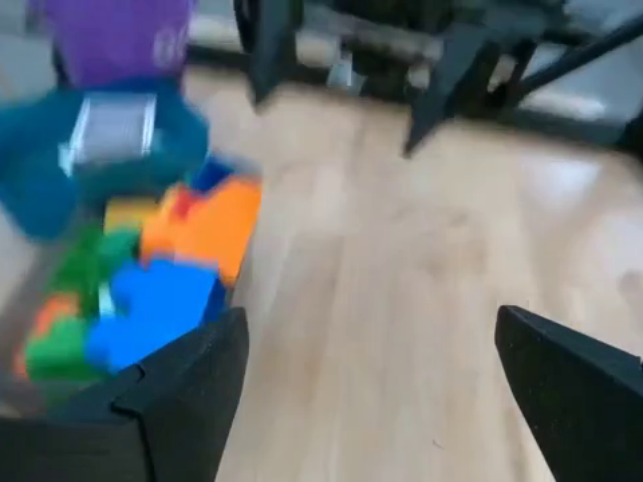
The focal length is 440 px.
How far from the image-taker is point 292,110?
575mm

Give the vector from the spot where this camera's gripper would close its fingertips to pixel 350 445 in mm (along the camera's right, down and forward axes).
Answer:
(7, 113, 171)

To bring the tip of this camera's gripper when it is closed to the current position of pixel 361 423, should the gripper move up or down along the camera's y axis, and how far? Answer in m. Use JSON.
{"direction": "down", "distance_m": 0.103}

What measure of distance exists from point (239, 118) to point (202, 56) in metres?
0.158

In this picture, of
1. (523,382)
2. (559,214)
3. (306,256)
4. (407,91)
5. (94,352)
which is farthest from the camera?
(407,91)

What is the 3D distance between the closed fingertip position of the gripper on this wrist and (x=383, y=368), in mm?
228

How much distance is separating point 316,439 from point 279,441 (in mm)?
24

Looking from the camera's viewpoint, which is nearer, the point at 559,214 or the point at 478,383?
the point at 478,383

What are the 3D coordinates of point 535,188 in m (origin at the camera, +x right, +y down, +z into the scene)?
(0.255, -0.063, 0.513)

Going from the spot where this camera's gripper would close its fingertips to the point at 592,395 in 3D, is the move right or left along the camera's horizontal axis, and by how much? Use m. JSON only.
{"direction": "right", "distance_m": 0.034}

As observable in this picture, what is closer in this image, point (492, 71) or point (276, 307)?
point (492, 71)

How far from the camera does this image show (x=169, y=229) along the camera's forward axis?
0.824 feet

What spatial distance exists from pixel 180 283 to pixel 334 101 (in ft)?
1.462

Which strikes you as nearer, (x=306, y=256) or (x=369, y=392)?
(x=369, y=392)

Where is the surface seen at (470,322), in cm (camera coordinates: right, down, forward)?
(12.6, 6.8, 36.2)

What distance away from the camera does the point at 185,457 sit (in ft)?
0.238

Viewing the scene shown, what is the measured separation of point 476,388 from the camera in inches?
12.50

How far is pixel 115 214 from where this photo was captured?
13.90 inches

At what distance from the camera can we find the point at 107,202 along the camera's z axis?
1.183 ft

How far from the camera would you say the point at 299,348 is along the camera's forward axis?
32.6 centimetres

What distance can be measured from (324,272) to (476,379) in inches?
5.89

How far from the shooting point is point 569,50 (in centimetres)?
54.5

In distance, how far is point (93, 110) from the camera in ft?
1.363

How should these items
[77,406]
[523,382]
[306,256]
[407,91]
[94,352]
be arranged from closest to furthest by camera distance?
[77,406]
[523,382]
[94,352]
[306,256]
[407,91]

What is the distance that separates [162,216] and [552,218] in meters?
0.410

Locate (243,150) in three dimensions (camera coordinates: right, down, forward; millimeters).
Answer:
(-89, -103, 498)

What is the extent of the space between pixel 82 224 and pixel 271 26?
0.210m
